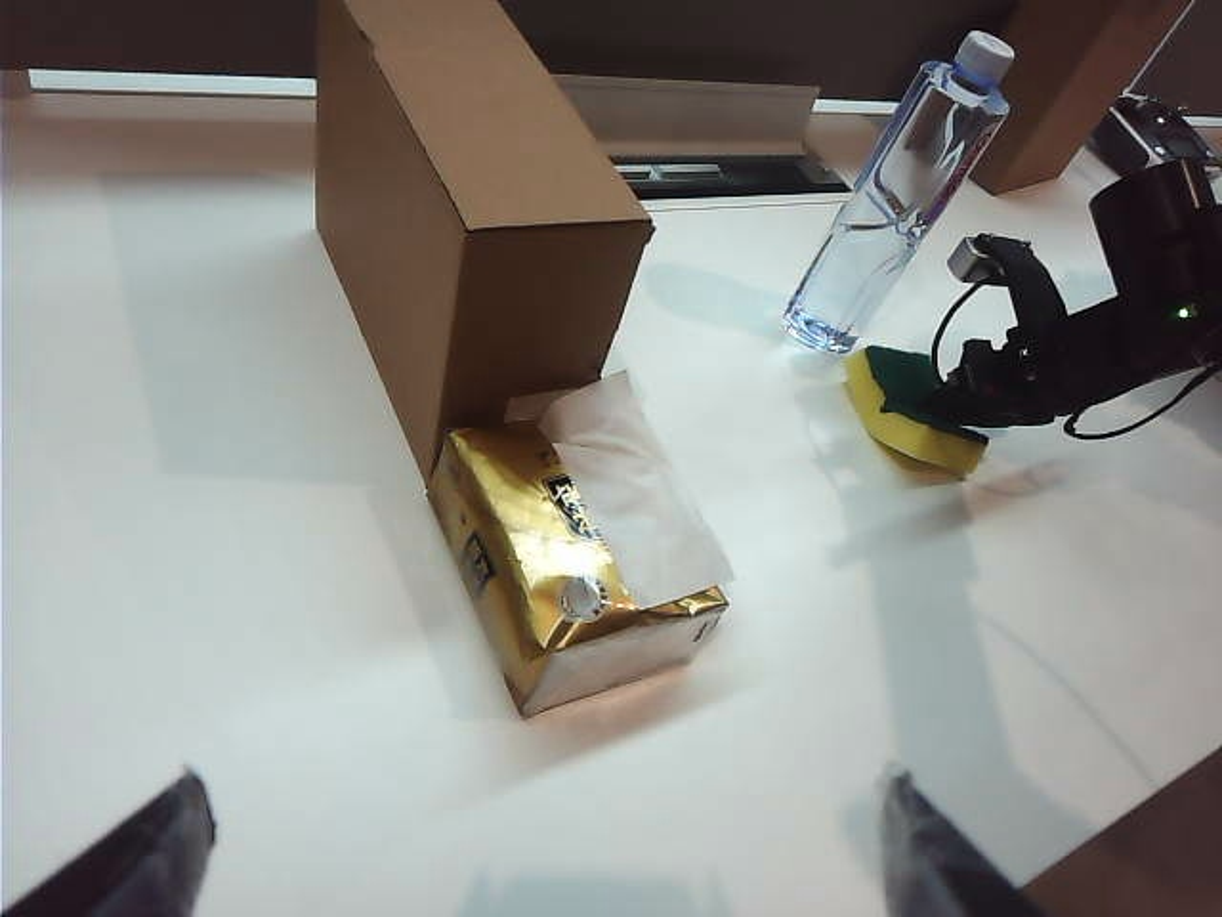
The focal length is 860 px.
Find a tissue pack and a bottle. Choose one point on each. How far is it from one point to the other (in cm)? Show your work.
Tissue pack: pixel (566, 629), depth ≈ 37.9 cm
Bottle: pixel (951, 109), depth ≈ 53.7 cm
Offset across the image ≈ 36.8 cm
Depth offset = 53.7 − 37.9 = 15.8 cm
Distance = √(offset across the image² + depth offset²) = √(36.8² + 15.8²) = 40.0 cm
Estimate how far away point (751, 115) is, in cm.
85.2
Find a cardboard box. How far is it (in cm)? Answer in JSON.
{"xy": [482, 228], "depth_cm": 35.5}
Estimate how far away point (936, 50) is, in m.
0.94
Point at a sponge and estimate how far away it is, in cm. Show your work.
Location: (888, 383)
Edges: (865, 348), (954, 474)
Size in pixels = √((954 − 865)² + (474 − 348)²) = 154 px
True size ≈ 11.0 cm
Depth = focal length × true size ÷ size in pixels = 860 × 11.0 ÷ 154 = 61.4 cm
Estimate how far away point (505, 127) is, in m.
0.41
